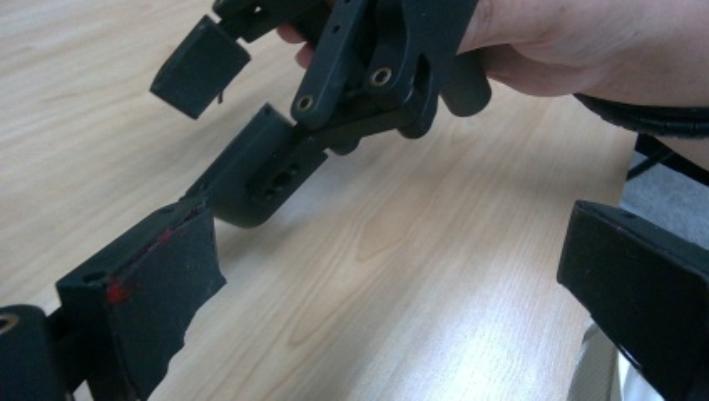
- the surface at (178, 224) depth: 2.9 inches
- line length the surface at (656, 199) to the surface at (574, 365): 59.3 inches
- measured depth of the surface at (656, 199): 52.1 inches
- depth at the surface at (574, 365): 7.6 inches
